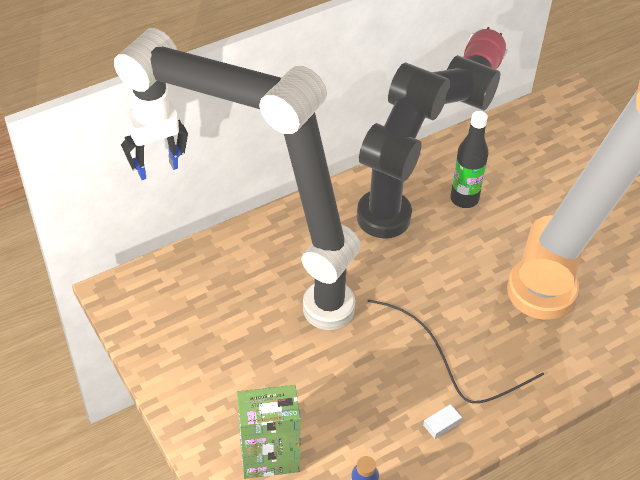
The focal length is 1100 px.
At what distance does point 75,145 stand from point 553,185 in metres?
0.977

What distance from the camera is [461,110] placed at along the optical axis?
263.9 centimetres

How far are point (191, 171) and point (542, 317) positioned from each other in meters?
0.772

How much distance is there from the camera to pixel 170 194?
7.536 ft

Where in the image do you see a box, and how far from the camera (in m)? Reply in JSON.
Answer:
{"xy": [269, 431], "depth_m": 1.745}

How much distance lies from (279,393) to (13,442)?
120.1cm

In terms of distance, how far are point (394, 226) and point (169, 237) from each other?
524 millimetres

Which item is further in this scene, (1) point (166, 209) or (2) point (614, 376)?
(1) point (166, 209)

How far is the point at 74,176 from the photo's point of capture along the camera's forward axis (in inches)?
83.23

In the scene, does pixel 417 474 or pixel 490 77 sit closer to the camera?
pixel 417 474

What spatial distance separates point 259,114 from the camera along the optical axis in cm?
226.9

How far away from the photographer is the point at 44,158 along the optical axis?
2041 mm

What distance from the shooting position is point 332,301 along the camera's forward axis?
2.014 metres

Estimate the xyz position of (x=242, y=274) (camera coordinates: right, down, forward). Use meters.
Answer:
(-0.150, 0.067, 2.132)

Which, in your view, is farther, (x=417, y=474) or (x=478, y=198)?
(x=478, y=198)

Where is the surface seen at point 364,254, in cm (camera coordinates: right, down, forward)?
(8.8, 2.9, 217.0)

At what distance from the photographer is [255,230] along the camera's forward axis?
2204mm

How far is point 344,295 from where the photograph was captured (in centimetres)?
203.7

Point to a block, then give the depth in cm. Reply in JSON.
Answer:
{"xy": [442, 421], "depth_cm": 191.1}
